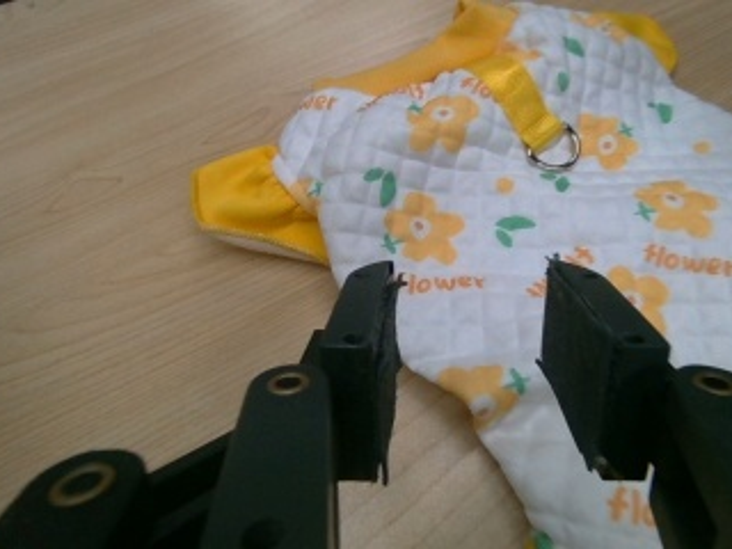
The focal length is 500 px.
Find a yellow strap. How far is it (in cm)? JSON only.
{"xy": [502, 72], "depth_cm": 20.4}
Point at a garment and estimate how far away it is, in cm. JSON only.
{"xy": [717, 211], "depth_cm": 18.1}
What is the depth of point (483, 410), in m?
0.141
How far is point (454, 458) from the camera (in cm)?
15.0
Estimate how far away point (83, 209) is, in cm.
20.6
